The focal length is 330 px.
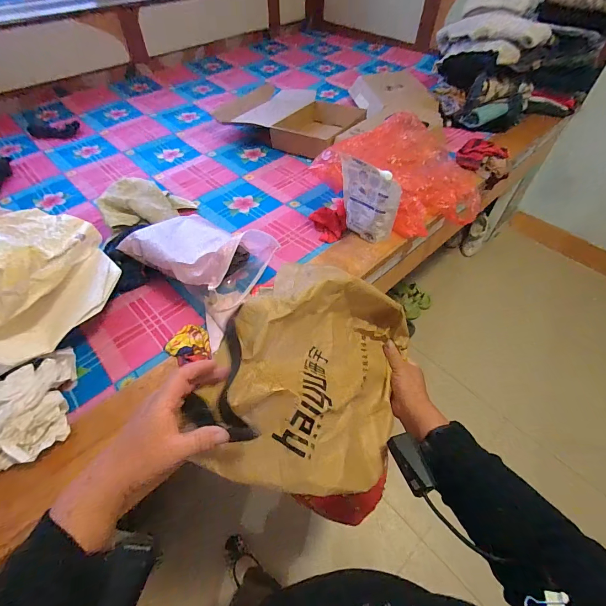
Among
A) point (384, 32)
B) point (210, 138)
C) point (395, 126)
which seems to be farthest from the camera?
point (384, 32)

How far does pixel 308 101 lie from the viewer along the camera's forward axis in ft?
4.75

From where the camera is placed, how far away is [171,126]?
1.47 metres

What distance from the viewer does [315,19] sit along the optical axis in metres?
2.17

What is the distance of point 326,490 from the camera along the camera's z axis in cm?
39.0

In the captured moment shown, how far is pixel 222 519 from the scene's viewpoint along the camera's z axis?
3.594 feet

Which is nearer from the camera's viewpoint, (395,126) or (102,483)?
(102,483)

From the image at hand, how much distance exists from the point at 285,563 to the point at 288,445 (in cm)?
101.4

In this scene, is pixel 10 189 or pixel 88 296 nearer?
pixel 88 296

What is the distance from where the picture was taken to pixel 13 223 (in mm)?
732

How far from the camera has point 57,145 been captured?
53.71 inches

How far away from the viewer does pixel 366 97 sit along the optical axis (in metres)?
1.51

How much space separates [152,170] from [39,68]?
1058 mm

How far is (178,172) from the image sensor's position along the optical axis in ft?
3.98

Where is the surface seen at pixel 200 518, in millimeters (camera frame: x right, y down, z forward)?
(-329, 692, 1061)

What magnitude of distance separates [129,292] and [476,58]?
1447mm

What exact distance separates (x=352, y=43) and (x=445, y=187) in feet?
5.52

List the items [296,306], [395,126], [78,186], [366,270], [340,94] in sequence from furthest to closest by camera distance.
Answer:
[340,94] → [78,186] → [395,126] → [366,270] → [296,306]

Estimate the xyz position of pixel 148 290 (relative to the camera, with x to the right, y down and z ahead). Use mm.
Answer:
(-400, -34, 858)

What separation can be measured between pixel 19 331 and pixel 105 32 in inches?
68.72

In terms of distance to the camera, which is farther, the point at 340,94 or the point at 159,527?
the point at 340,94

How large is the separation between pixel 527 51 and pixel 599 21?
1.093 feet

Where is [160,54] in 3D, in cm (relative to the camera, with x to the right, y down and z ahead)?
(-76.2, -132.7, 176.5)
